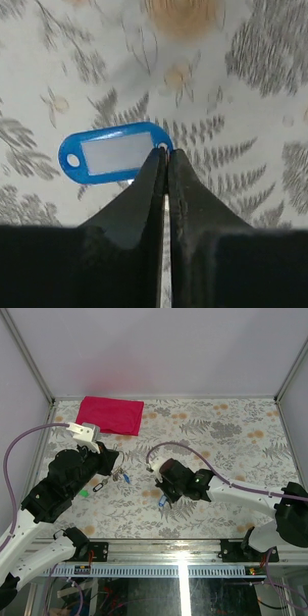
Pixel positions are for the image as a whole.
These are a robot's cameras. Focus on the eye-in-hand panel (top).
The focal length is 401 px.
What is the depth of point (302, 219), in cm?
24.2
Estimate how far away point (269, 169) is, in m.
0.235
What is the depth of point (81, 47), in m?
0.222
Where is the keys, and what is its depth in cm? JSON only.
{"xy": [114, 153], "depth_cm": 16.1}
